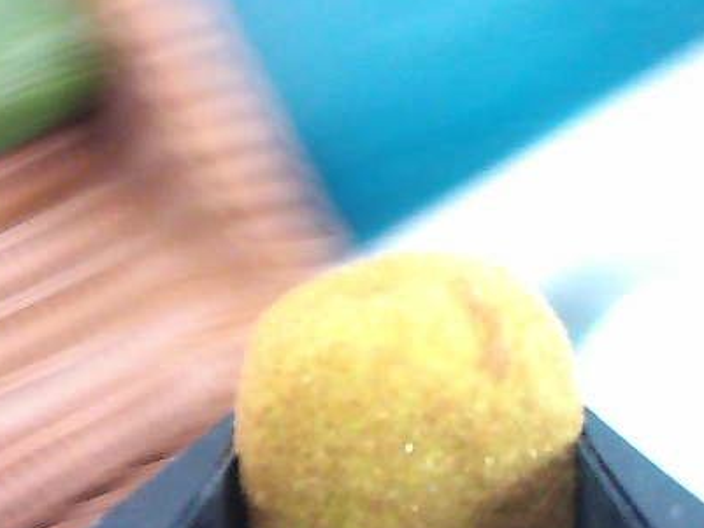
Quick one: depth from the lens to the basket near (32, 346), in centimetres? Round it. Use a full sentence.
From where the picture was taken, the basket near (32, 346) is about 28 centimetres away.
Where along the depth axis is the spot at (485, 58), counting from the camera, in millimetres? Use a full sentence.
The spot at (485, 58) appears at a camera distance of 332 millimetres.
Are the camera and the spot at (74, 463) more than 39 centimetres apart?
No
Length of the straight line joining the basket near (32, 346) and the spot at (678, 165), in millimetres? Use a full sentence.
Going straight from the basket near (32, 346) to the spot at (678, 165) covers 268 millimetres.
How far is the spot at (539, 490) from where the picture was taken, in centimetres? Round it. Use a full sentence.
The spot at (539, 490) is at a depth of 10 centimetres.
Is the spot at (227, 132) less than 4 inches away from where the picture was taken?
No
